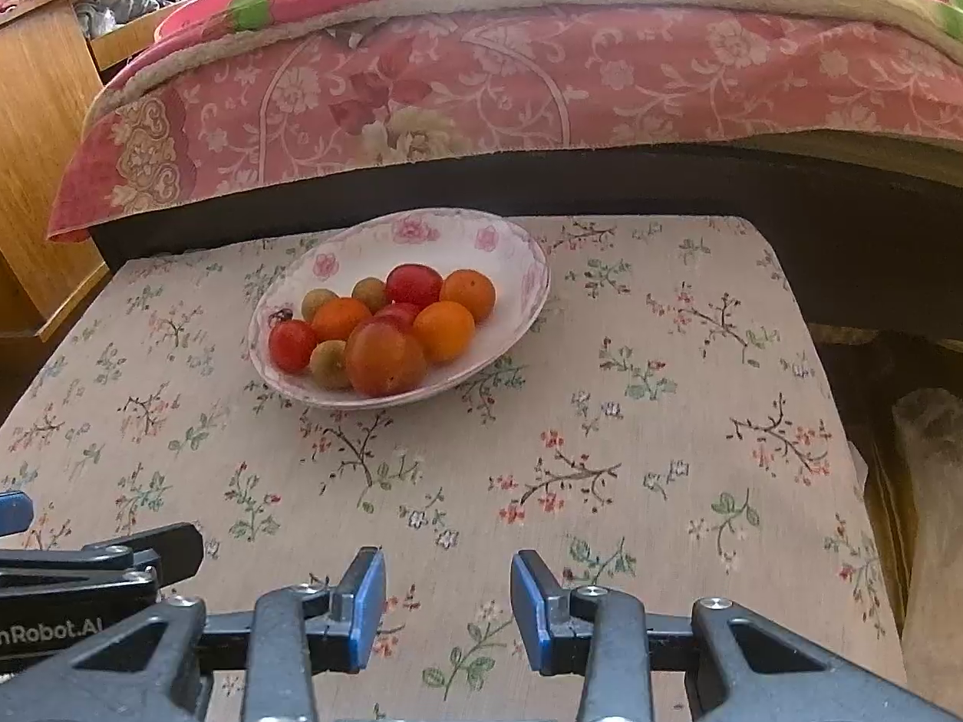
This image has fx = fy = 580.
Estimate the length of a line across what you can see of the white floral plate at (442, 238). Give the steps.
Real span ~ 17.8 cm
Edges: (251, 360), (545, 258)
Span in the image = sqrt((545 - 251)**2 + (360 - 258)**2) = 311 px
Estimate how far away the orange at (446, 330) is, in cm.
31.0
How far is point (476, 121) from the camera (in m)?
0.364
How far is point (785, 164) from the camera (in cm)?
32.2
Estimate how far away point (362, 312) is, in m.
0.321
